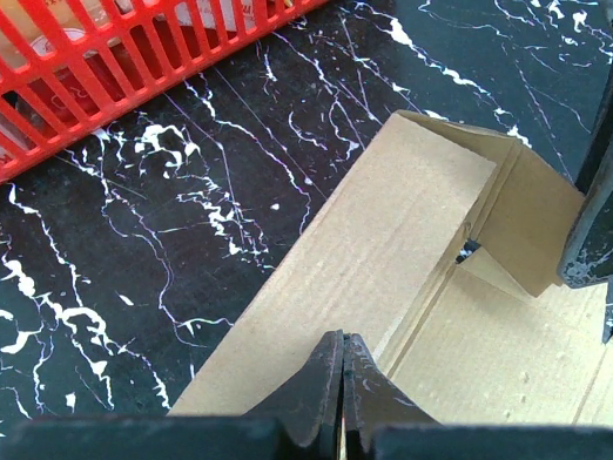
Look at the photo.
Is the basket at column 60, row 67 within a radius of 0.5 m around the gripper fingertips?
yes
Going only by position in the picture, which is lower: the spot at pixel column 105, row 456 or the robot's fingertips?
the spot at pixel column 105, row 456
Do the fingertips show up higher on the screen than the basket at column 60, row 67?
no
